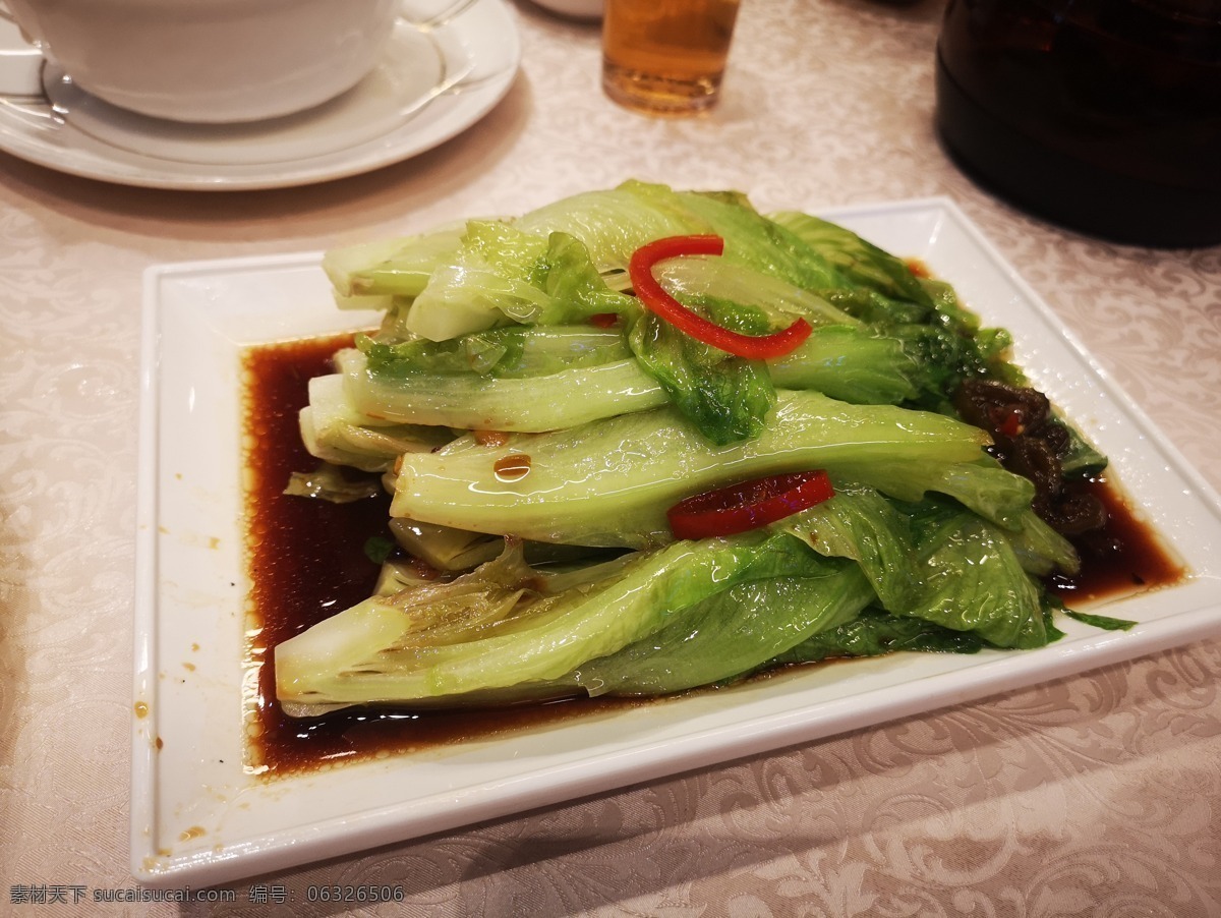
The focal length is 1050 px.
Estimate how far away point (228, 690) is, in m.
0.236
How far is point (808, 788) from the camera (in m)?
0.248
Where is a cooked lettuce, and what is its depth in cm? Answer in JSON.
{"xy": [641, 433], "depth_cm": 25.4}
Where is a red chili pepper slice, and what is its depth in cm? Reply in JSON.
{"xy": [694, 319], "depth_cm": 25.2}
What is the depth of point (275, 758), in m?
0.228
